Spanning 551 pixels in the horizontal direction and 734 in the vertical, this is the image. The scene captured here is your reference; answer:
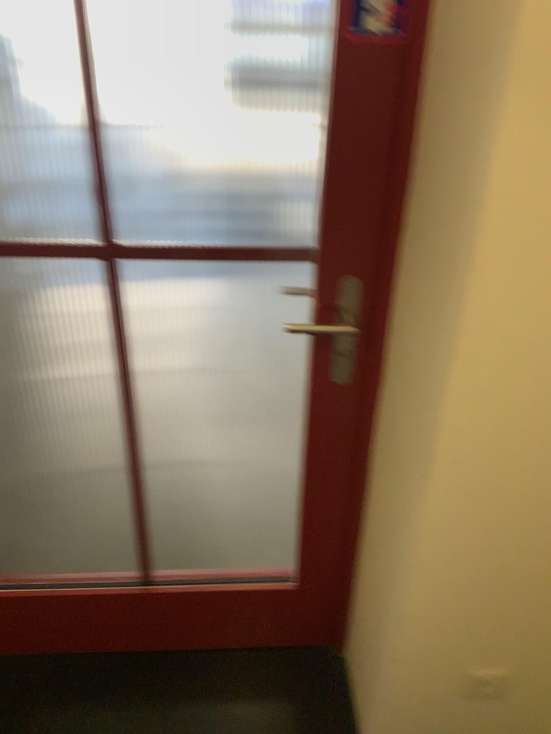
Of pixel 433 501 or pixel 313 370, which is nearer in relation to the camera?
pixel 433 501

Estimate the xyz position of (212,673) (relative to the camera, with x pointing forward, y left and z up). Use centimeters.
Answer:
(157, 17, -80)

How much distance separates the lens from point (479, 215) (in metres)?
0.71

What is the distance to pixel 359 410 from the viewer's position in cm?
125

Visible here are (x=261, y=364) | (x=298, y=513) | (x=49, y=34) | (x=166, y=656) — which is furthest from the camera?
(x=261, y=364)

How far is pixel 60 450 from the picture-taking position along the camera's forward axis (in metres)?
2.33

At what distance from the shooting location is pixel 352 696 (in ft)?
4.76

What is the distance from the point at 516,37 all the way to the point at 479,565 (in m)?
0.80

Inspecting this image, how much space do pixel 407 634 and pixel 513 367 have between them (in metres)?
0.57

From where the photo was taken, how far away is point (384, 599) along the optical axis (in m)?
1.13

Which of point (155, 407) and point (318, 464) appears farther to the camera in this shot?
point (155, 407)

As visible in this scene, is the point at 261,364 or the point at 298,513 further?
the point at 261,364

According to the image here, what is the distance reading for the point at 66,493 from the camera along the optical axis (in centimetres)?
213

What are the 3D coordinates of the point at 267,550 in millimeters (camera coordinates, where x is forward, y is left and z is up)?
(1996, 32, -609)

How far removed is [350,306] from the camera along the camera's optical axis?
1114 mm

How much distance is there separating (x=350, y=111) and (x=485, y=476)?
0.60 metres

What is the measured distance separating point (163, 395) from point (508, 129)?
2.21m

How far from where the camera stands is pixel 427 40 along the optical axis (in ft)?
2.77

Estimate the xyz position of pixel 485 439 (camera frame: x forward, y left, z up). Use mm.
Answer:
(888, -304, -108)

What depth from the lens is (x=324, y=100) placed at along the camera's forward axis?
976 mm

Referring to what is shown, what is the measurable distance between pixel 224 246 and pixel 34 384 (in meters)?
1.86

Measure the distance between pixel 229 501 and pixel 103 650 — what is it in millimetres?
653

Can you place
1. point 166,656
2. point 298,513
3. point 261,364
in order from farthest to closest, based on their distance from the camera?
1. point 261,364
2. point 166,656
3. point 298,513
